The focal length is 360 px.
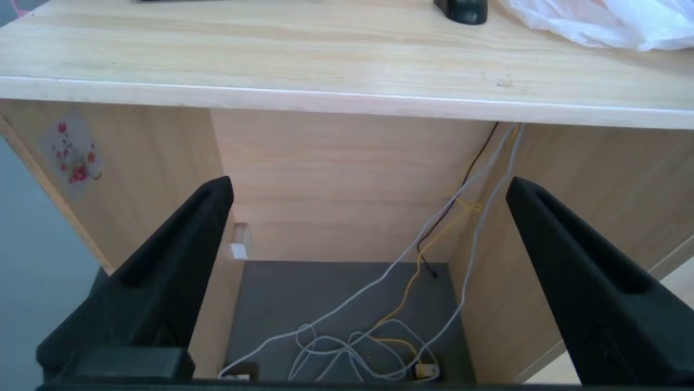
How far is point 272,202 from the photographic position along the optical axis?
1010 millimetres

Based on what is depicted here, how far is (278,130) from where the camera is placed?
32.84 inches

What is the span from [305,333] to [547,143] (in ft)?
2.678

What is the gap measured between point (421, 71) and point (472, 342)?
979mm

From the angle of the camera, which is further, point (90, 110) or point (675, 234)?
point (675, 234)

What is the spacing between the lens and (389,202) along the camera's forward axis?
1.029 meters

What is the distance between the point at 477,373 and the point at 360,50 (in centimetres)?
102.3

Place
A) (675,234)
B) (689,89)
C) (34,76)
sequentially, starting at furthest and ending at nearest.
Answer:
(675,234) → (689,89) → (34,76)

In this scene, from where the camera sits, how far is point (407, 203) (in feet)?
3.397

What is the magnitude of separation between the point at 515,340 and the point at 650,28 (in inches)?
27.96

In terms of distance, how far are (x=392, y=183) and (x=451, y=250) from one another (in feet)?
1.273

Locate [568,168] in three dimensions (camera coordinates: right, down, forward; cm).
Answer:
(42.9, -7.2, 67.1)

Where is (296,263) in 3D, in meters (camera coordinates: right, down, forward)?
(-0.159, 0.193, 1.201)

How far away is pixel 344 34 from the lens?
0.336 metres

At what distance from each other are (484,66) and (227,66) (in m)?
0.228

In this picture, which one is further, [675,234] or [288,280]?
[288,280]

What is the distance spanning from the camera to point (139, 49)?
0.309m

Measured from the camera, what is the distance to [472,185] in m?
0.980

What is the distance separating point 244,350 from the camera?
1033 millimetres

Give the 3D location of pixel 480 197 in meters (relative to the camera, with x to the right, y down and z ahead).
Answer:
(0.387, -0.026, 1.002)

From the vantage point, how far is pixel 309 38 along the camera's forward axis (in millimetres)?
330

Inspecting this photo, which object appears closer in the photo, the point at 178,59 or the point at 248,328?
the point at 178,59

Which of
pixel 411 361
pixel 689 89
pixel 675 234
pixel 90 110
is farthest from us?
pixel 411 361
